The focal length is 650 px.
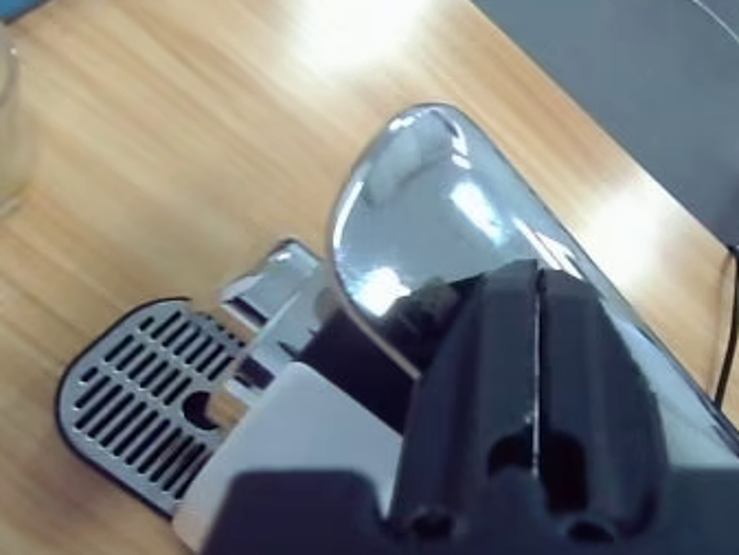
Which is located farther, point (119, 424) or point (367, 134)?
point (367, 134)

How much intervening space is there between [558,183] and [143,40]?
26.8 centimetres

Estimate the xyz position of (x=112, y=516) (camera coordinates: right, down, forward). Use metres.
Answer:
(-0.106, 0.102, 0.298)

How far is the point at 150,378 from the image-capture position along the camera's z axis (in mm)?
306

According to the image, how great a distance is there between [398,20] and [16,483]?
351 mm

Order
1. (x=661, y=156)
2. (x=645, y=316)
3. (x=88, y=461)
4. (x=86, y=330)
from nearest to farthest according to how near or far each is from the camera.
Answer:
(x=88, y=461) < (x=86, y=330) < (x=645, y=316) < (x=661, y=156)

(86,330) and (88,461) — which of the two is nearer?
(88,461)

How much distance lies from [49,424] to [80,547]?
5.3 cm

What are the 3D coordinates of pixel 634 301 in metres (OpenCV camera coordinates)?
(0.187, 0.016, 0.439)

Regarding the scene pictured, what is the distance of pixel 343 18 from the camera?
1.472 ft

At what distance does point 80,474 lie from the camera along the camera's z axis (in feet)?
0.987

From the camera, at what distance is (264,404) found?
130mm

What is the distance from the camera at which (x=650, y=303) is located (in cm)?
44.4

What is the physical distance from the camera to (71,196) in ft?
1.141

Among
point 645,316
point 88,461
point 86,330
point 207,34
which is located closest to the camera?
point 88,461

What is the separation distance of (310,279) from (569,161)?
36.5 cm

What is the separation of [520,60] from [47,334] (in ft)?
1.189

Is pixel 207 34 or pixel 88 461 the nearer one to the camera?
pixel 88 461

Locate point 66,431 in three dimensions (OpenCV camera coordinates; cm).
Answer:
(-11.8, 6.2, 28.6)

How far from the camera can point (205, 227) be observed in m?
0.363

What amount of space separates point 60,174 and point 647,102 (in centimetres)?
166.8

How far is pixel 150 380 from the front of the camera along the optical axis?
306 millimetres

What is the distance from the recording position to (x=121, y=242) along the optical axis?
34.6 cm
